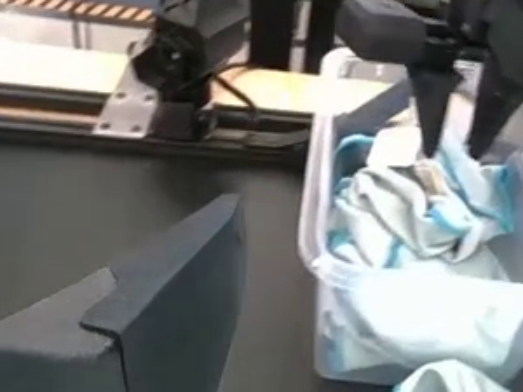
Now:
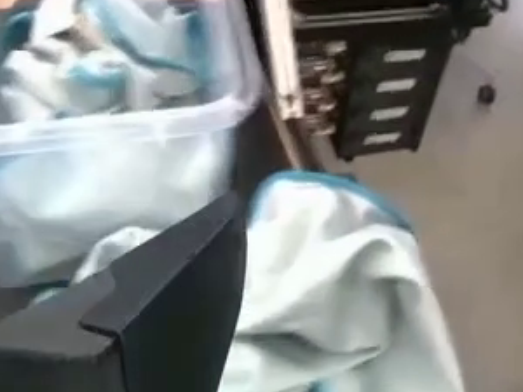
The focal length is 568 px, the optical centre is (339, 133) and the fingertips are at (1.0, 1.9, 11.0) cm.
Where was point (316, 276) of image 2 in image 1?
out of view
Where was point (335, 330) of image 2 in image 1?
out of view
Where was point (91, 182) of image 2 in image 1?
[422, 309]
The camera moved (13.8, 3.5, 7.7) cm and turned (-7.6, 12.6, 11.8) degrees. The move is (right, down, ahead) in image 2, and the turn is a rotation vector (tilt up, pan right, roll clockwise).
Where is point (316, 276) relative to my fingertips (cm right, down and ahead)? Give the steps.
Match in image 1: out of view, so can't triangulate
Depth ≈ 26.3 cm
Right of the camera = (x - centre x) * depth / focal length = (316 - 339) * 26.3 / 568 = -1.1 cm
Down from the camera = (y - centre y) * depth / focal length = (276 - 133) * 26.3 / 568 = 6.6 cm
Offset = (right, down, depth) - fingertips = (-1.1, 6.6, 26.3) - (1.0, 1.9, 11.0) = (-2.1, 4.7, 15.3) cm
Between the fingers? no
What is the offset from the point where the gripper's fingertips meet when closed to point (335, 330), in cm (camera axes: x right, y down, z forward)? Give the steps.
Match in image 1: out of view, so can't triangulate
Depth ≈ 28.0 cm
Right of the camera = (x - centre x) * depth / focal length = (335 - 339) * 28.0 / 568 = -0.2 cm
Down from the camera = (y - centre y) * depth / focal length = (330 - 133) * 28.0 / 568 = 9.7 cm
Offset = (right, down, depth) - fingertips = (-0.2, 9.7, 28.0) - (1.0, 1.9, 11.0) = (-1.2, 7.8, 17.0) cm
Between the fingers? no
